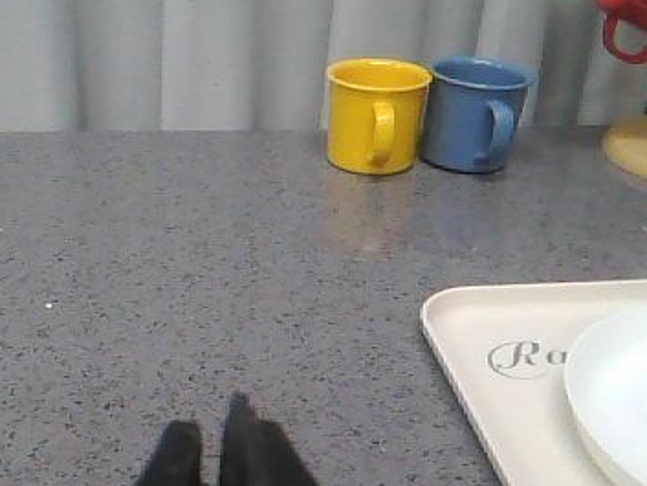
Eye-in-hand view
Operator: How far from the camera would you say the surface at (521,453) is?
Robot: In this image, the depth of the surface at (521,453) is roughly 39.7 centimetres.
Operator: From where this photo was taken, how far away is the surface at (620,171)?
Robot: The depth of the surface at (620,171) is 71.1 centimetres.
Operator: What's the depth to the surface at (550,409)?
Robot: The depth of the surface at (550,409) is 42.7 centimetres.
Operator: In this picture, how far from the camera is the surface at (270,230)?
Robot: Relative to the camera, the surface at (270,230) sits at a depth of 58.6 centimetres.
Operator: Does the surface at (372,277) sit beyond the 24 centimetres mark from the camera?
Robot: yes
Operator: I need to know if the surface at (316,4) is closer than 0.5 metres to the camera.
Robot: no
